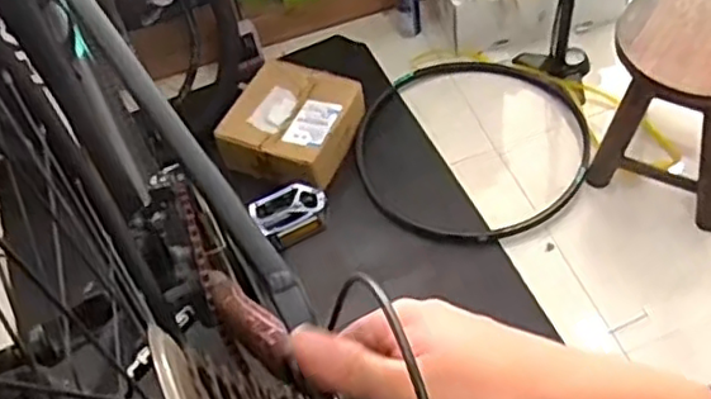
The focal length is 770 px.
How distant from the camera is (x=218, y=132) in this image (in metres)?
1.889

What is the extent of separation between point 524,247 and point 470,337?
1.407m

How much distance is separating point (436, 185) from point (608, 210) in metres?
0.447

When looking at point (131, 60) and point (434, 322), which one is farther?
point (131, 60)

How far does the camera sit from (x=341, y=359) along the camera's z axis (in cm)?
34.1

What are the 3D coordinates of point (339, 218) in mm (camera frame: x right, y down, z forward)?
(-39, 46, 1893)

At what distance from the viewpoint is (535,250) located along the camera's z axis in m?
1.714

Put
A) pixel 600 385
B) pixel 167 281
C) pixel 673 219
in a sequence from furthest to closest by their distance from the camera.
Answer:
1. pixel 673 219
2. pixel 167 281
3. pixel 600 385

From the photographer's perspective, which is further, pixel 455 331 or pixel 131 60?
pixel 131 60

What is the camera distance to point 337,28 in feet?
7.445

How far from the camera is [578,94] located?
6.602 feet

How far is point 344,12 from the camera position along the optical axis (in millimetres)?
2270

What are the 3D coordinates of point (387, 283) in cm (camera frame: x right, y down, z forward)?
(7.8, 20.2, 186.6)

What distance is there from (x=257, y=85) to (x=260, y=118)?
0.163 metres

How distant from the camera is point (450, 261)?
1.784 metres

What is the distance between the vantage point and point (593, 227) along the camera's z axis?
176.2 cm

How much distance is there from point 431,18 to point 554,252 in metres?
0.902

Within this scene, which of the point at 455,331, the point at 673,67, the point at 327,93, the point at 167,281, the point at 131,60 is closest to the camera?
the point at 455,331

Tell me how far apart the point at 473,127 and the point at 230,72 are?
2.167 ft

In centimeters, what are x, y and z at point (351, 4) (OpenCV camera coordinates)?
(-1.1, -57.7, 226.6)

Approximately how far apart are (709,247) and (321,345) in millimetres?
1610

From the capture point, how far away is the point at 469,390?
13.13 inches
